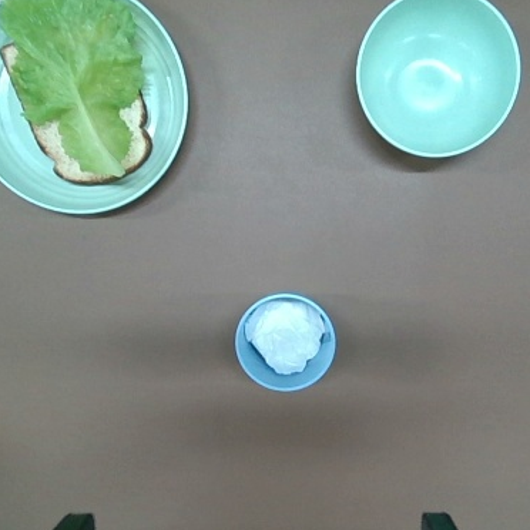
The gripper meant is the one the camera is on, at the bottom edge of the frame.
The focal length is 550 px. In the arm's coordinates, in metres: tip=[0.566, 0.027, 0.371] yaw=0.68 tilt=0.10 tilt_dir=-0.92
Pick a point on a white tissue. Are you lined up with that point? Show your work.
White tissue: at (285, 331)
Spot straight below the gripper: (284, 317)
Offset right in the picture ≈ 0.001 m
Offset up in the picture ≈ -0.012 m
Picture right, in the arm's axes = (cos(yaw), sin(yaw)) = (cos(0.68), sin(0.68)) = (0.778, 0.629)
Picture up, in the arm's axes = (-sin(yaw), cos(yaw)) = (-0.629, 0.778)
Move = offset right × picture right + offset up × picture up = 0.001 × (0.778, 0.629) + (-0.012) × (-0.629, 0.778) = (0.008, -0.009) m
New position = tip + move = (0.566, 0.027) + (0.008, -0.009) = (0.574, 0.018) m
Distance to move = √(0.008² + (-0.009)²) = 0.012 m
Lined up (within 0.02 m)? 0.012 < 0.02, so yes
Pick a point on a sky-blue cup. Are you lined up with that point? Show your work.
Sky-blue cup: at (254, 364)
Spot straight below the gripper: (284, 317)
Offset right in the picture ≈ -0.028 m
Offset up in the picture ≈ -0.041 m
Picture right, in the arm's axes = (cos(yaw), sin(yaw)) = (cos(0.68), sin(0.68)) = (0.778, 0.629)
Picture up, in the arm's axes = (-sin(yaw), cos(yaw)) = (-0.629, 0.778)
Move = offset right × picture right + offset up × picture up = -0.028 × (0.778, 0.629) + (-0.041) × (-0.629, 0.778) = (0.004, -0.050) m
New position = tip + move = (0.566, 0.027) + (0.004, -0.050) = (0.570, -0.023) m
Distance to move = √(0.004² + (-0.050)²) = 0.050 m
Lined up (within 0.02 m)? 0.050 ≥ 0.02, so no
